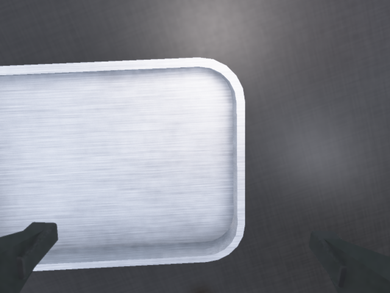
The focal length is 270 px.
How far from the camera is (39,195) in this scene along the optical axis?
0.24 meters

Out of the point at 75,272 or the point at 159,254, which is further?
the point at 75,272

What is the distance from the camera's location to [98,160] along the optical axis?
0.23m

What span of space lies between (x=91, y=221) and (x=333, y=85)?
239 mm

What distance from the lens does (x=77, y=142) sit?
0.23m

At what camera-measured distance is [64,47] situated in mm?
212

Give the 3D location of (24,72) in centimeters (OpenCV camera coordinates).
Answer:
(-12.2, -5.3, 19.4)

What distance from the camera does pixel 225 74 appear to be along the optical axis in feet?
0.65

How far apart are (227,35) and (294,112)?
0.08 metres

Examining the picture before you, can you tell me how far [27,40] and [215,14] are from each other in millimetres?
147

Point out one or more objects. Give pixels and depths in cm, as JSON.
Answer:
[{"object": "tray", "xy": [124, 160], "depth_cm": 23.2}]

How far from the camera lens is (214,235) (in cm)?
25.1

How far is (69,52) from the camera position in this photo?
213 millimetres

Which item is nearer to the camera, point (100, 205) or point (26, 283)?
point (100, 205)

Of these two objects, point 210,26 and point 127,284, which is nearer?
point 210,26

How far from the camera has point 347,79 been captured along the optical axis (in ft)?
0.73

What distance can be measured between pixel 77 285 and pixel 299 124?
0.843ft

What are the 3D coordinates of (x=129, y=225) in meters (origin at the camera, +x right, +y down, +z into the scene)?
(-0.059, 0.072, 0.247)
